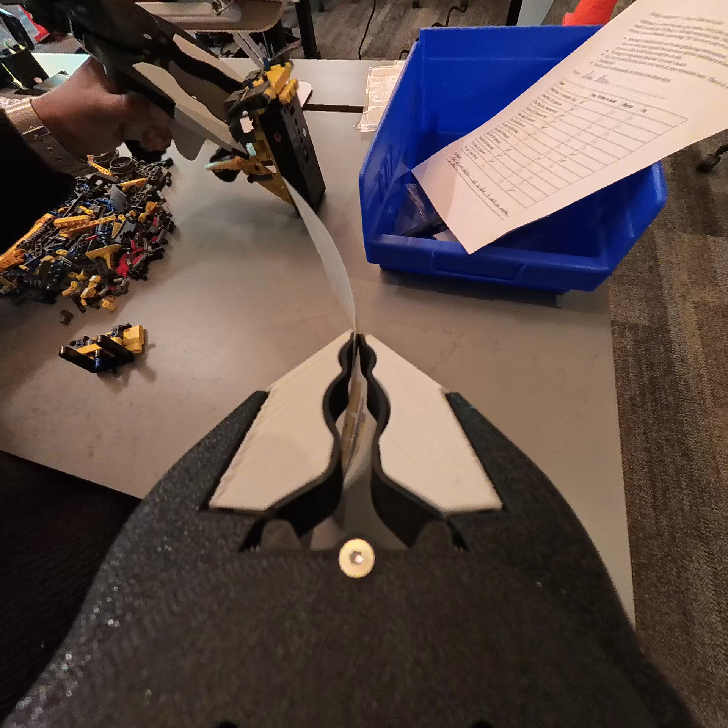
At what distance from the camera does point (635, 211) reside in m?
0.224

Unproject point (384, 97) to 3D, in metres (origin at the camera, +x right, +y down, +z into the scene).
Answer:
(0.033, -0.424, 0.486)

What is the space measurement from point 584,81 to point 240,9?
1.230 feet

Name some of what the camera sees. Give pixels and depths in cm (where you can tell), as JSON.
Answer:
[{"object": "big blue bin", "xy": [473, 260], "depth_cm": 26.7}, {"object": "grid", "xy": [571, 130], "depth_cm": 28.3}, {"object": "grey table", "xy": [236, 394]}]

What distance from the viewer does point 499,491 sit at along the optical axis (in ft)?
0.220

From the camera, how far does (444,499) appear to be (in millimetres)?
66

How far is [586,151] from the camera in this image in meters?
0.259

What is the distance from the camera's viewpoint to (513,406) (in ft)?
0.829

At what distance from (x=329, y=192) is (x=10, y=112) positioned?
0.305 m

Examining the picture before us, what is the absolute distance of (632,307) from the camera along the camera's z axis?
1.124 meters

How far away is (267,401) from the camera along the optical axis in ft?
0.301

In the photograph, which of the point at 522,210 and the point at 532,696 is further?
the point at 522,210

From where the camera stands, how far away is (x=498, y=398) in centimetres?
25.7

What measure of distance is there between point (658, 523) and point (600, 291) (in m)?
0.924

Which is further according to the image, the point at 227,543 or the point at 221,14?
the point at 221,14

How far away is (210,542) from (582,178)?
332 mm

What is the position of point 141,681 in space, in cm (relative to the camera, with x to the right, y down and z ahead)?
(-2.9, 4.1, 3.9)

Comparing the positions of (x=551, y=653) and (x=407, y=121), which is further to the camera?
(x=407, y=121)
